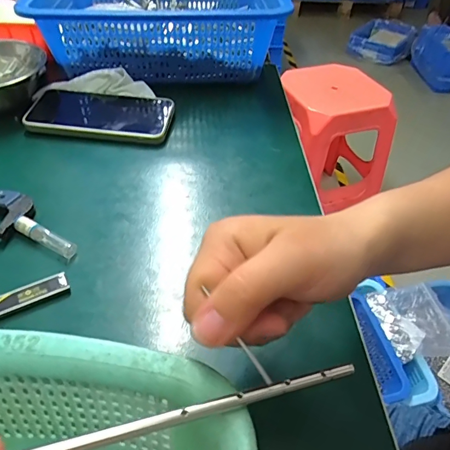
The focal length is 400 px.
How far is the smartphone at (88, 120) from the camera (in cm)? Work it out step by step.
Opposite edges: (26, 111), (171, 122)
Physical size across the view ≈ 16.2 cm
Size in the image = sqrt((171 - 26)^2 + (122 - 111)^2) = 145 px
Distance = focal length * physical size / size in the image = 400 * 16.2 / 145 = 44.7 cm
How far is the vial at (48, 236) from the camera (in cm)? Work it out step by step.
Opposite edges: (16, 220), (75, 254)
Physical size across the view ≈ 5.5 cm
Size in the image = sqrt((75 - 16)^2 + (254 - 220)^2) = 68 px
Distance = focal length * physical size / size in the image = 400 * 5.5 / 68 = 32.4 cm
